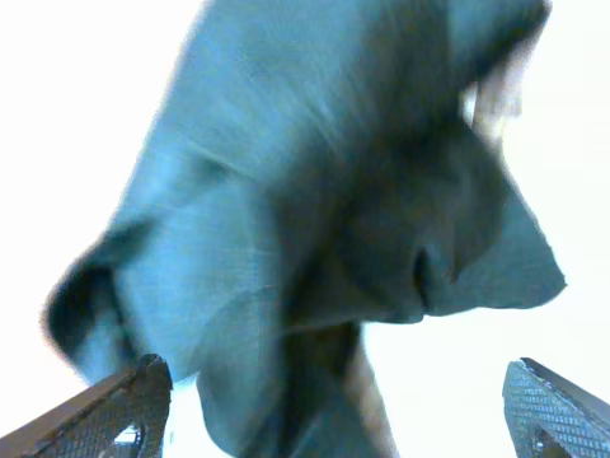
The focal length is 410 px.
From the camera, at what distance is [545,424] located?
7.4 centimetres

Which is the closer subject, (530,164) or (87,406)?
(87,406)

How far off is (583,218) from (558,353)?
0.222 ft

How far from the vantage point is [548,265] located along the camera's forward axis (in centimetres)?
19.7

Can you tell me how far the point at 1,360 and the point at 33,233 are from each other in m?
0.18

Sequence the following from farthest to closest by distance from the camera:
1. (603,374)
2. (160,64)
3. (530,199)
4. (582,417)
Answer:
(160,64), (530,199), (603,374), (582,417)

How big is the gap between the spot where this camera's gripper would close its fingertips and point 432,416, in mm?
177

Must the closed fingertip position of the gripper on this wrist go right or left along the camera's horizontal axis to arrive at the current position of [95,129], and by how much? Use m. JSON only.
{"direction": "left", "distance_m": 0.170}

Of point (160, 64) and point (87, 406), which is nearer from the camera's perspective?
point (87, 406)

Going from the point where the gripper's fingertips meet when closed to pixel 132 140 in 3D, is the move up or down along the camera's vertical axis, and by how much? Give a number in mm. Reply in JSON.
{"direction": "up", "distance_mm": 107}

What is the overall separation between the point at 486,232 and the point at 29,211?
0.36 meters

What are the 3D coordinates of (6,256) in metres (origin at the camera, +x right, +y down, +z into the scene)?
(-0.264, 0.024, 0.385)

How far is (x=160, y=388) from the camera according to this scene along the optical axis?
0.309ft

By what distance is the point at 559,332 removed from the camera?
0.638 feet

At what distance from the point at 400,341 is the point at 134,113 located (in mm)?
264

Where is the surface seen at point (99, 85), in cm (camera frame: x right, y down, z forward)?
(-15.1, -10.6, 31.3)

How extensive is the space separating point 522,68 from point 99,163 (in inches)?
12.62

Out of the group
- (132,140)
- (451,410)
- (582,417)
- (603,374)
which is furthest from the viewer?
(132,140)

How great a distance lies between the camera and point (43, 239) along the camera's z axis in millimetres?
385

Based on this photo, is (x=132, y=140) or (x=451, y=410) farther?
(x=132, y=140)

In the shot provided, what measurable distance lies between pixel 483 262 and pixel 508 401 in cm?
12.6

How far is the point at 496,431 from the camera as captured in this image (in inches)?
8.43

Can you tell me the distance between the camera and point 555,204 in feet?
0.65

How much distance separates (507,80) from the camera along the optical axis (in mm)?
213

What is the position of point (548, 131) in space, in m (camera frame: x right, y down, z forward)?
(0.126, -0.050, 0.203)

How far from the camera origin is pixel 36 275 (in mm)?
406

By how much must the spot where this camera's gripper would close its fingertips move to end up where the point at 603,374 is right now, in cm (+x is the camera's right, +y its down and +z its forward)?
(13.1, 3.3, 8.5)
